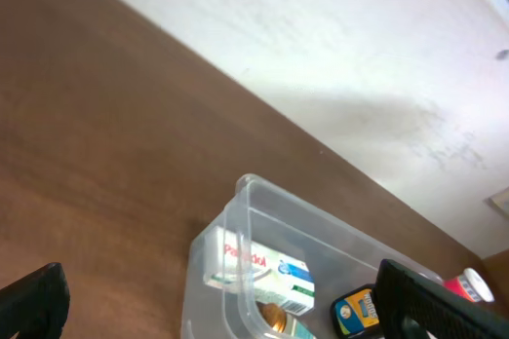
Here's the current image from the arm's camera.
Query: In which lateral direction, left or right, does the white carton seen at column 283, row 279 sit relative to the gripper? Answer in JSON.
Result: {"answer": "right"}
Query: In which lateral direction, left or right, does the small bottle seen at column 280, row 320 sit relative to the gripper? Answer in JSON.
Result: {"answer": "right"}
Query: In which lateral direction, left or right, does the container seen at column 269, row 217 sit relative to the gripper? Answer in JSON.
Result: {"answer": "right"}
